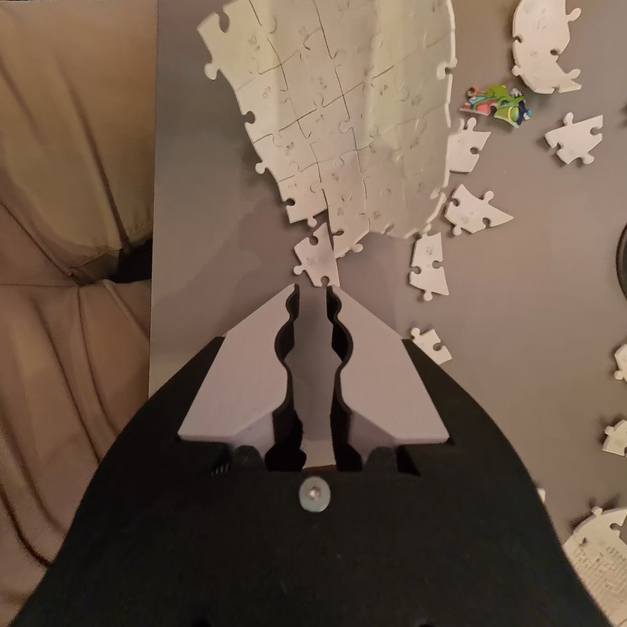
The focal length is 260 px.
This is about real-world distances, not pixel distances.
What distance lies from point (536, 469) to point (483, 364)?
0.263 ft

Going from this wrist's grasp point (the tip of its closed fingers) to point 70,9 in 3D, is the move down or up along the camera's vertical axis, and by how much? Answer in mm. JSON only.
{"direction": "up", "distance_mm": 221}

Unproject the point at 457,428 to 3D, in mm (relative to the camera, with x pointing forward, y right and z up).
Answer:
(66, 36, -29)

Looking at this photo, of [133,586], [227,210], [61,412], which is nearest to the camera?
[133,586]

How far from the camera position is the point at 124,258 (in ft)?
0.923

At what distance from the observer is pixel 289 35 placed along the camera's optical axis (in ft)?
0.412

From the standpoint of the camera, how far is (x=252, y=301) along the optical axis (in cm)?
16.6

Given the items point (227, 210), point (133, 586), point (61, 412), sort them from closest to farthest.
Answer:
point (133, 586)
point (227, 210)
point (61, 412)

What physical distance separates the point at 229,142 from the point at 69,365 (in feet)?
0.644

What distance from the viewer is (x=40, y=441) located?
17.8 cm

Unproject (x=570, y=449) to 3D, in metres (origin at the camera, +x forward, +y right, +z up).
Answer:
(0.178, 0.175, -0.092)

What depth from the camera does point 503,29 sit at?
175 millimetres

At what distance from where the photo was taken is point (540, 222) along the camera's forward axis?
0.581 ft

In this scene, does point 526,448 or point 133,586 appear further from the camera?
point 526,448

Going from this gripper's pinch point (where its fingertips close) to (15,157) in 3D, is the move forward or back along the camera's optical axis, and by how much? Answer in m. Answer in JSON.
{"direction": "forward", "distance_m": 0.037}

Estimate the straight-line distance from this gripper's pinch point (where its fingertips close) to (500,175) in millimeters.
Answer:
148

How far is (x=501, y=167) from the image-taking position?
0.175 m

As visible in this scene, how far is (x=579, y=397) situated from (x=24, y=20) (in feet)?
1.550

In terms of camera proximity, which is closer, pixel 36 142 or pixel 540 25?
pixel 540 25

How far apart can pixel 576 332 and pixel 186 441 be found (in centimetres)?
24.0

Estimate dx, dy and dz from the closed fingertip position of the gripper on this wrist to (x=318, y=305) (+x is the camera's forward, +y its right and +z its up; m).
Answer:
(0.016, 0.002, -0.010)

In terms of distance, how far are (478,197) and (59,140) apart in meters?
0.310

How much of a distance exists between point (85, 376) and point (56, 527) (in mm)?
101

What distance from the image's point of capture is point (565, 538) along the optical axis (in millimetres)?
178

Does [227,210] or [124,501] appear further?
[227,210]

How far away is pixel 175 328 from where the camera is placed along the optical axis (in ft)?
0.534

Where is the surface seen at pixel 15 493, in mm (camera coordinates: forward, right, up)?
(169, -192, -116)
